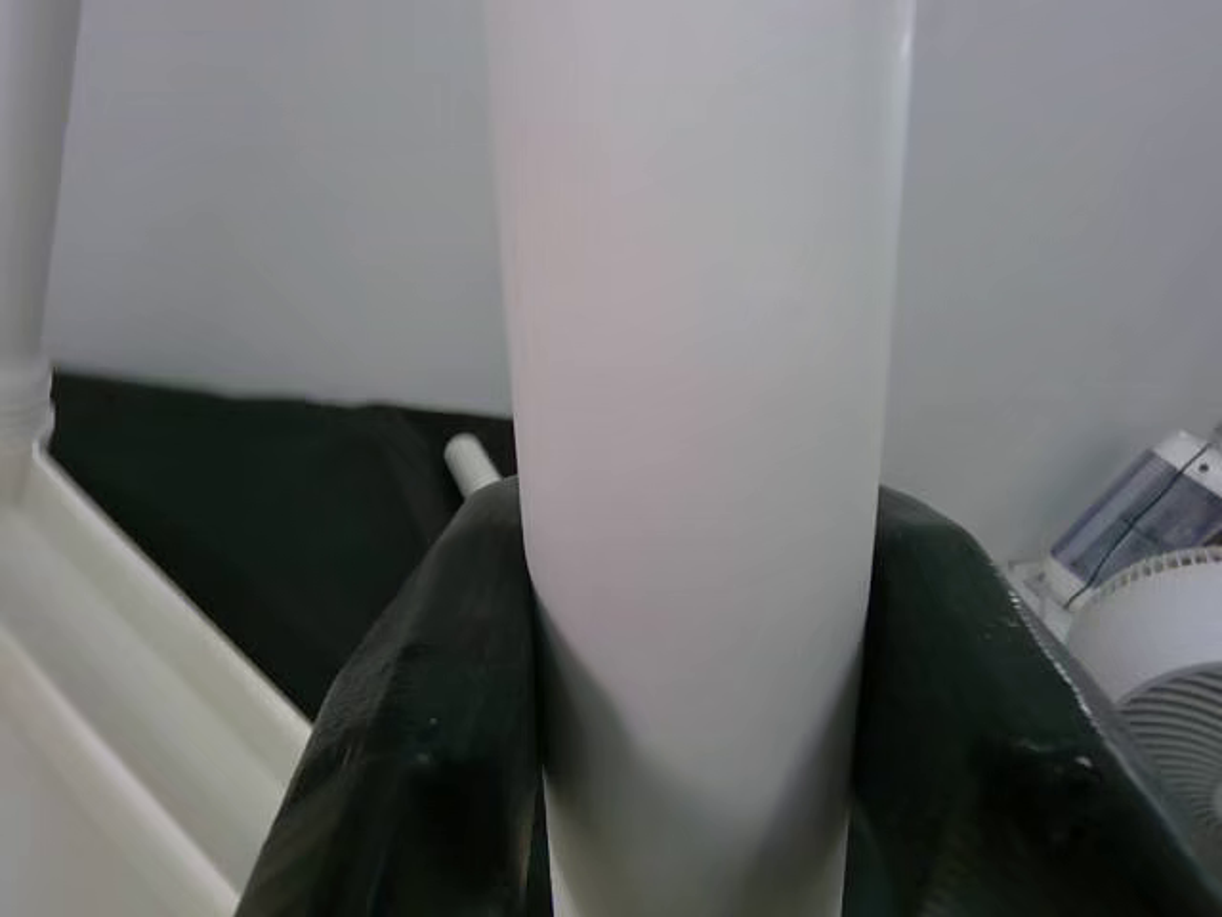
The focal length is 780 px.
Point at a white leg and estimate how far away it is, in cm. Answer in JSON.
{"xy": [697, 151], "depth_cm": 5.7}
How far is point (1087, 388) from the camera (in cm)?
83.1
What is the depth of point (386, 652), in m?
0.061
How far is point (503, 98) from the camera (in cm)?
6.3
